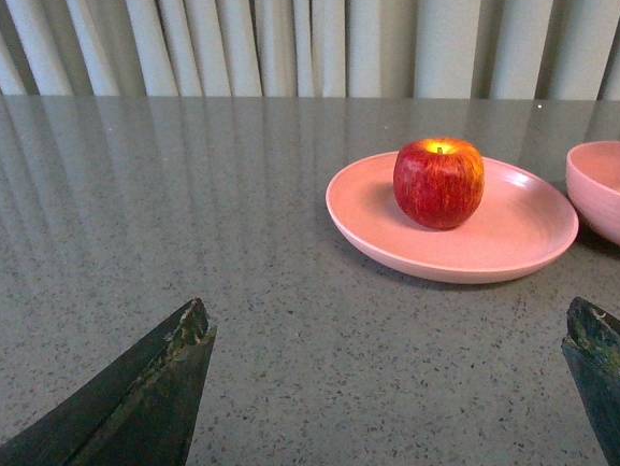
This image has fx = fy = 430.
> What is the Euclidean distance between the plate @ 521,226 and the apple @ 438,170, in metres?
Approximately 0.096 m.
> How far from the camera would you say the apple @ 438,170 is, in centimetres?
30.9 cm from the camera.
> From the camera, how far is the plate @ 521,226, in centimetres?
The camera is 34.8 cm from the plate @ 521,226.
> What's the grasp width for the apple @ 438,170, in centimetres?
About 6.8 cm across.
